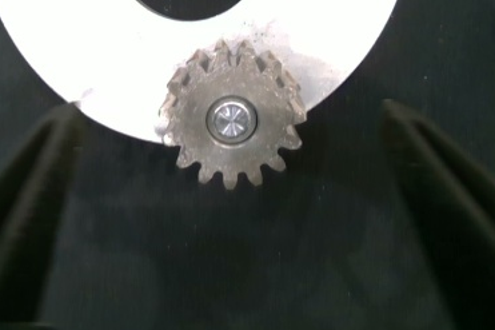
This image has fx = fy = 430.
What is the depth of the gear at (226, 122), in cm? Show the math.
Real size ≈ 4.0 cm
Opposite edges: (179, 166), (284, 69)
Apparent size = sqrt((284 - 179)^2 + (166 - 69)^2) = 143 px
Depth = focal length * real size / apparent size = 430 * 4.0 / 143 = 12.0 cm
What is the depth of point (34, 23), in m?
0.147
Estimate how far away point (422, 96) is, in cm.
15.1
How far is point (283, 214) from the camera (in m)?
0.170
